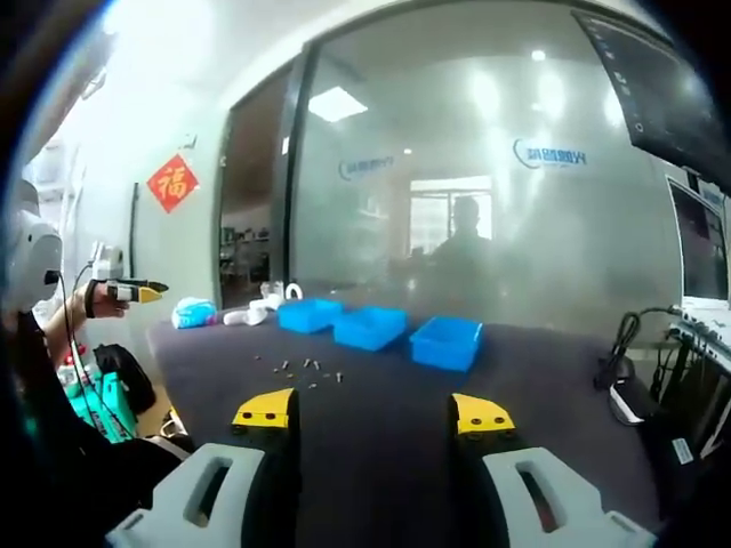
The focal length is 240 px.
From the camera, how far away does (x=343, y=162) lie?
0.886 meters

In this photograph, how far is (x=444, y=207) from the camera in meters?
0.708

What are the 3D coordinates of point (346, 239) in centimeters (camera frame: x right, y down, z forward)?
(-12.4, -16.2, 91.5)

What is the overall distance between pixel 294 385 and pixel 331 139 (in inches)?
37.73

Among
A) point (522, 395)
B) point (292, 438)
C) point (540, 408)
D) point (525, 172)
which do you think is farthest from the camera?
point (525, 172)

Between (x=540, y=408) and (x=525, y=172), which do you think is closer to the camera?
(x=540, y=408)

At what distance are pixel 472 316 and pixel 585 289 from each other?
0.373 meters

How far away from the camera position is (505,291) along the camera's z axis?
0.643 m

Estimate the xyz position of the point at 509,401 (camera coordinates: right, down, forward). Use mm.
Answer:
(193, 177, 288)

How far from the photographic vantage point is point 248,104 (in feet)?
4.271

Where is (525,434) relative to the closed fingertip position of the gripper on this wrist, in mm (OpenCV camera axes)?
(168, 132, 84)

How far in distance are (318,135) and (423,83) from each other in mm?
525

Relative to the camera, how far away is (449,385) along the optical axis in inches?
13.88

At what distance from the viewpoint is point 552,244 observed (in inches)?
21.81

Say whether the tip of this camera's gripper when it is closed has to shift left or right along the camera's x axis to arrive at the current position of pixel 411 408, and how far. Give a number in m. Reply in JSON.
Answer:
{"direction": "right", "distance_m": 0.034}

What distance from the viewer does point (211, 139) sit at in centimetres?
133.5

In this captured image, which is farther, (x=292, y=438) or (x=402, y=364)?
(x=402, y=364)

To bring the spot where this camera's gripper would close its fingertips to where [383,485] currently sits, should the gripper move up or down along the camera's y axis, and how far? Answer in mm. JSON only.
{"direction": "down", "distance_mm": 136}

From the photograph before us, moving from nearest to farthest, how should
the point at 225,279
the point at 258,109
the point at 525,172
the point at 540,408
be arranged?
1. the point at 540,408
2. the point at 525,172
3. the point at 258,109
4. the point at 225,279

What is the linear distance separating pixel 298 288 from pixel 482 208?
79.7 centimetres

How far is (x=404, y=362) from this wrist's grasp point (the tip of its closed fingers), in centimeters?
32.9

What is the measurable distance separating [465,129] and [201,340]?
96.3 cm

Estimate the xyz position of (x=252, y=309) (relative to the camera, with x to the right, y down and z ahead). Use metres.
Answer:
(-0.367, 0.083, 0.635)

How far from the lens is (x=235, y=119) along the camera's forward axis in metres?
1.400

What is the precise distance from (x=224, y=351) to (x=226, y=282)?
1480 millimetres

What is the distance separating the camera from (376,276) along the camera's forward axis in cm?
86.6
